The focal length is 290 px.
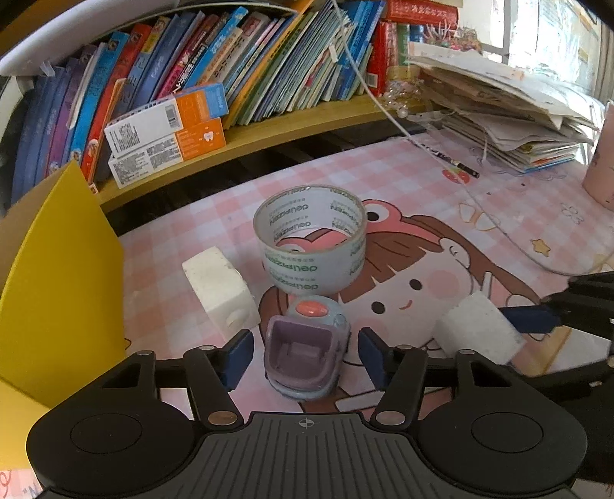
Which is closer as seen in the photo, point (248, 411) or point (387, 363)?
point (387, 363)

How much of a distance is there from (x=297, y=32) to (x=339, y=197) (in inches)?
11.34

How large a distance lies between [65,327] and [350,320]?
18.4 centimetres

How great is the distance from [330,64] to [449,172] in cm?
24.2

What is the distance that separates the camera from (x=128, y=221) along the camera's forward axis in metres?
0.326

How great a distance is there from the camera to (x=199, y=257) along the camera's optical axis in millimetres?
190

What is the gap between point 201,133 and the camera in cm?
29.7

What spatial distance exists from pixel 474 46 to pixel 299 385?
65.6 centimetres

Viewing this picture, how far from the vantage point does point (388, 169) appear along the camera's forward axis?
32.6 cm

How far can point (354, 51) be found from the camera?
364mm

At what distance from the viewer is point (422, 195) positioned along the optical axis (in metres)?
0.285

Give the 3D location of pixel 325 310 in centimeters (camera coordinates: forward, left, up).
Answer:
(15.2, -0.9, -2.4)

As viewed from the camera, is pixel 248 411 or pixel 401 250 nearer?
pixel 248 411

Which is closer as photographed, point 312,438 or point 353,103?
point 312,438

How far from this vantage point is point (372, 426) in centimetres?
5.7

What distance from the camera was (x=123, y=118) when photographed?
9.47 inches

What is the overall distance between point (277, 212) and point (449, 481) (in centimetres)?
21.9

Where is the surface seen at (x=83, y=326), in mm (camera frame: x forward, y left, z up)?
(138, 143, -39)

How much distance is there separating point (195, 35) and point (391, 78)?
0.344m

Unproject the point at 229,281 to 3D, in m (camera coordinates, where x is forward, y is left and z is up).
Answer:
(0.172, 0.048, -0.010)

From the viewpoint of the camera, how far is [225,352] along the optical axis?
0.342 feet

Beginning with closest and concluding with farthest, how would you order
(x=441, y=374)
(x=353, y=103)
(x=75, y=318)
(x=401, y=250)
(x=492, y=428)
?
(x=492, y=428), (x=441, y=374), (x=75, y=318), (x=401, y=250), (x=353, y=103)

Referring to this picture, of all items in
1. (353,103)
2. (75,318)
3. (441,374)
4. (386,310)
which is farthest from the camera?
(353,103)
